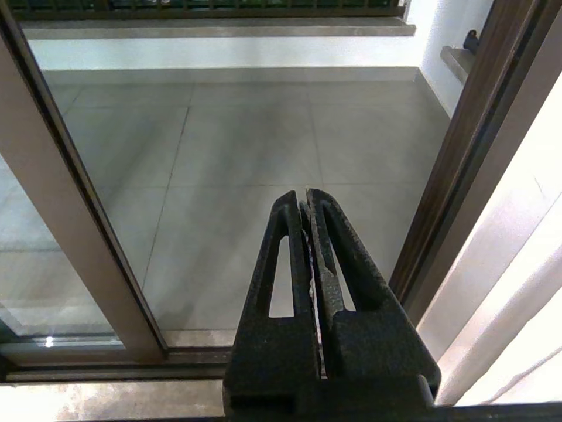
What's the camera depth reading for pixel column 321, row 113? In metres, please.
1.72 meters.
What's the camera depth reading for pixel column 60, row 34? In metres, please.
1.76 meters.
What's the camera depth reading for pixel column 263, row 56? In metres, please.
1.89 meters.
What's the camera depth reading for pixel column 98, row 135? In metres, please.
1.61 meters.
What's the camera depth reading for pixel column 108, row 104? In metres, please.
1.76 meters.
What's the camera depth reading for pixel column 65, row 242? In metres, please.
0.62 meters.
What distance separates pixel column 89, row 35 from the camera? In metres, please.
1.77 meters.
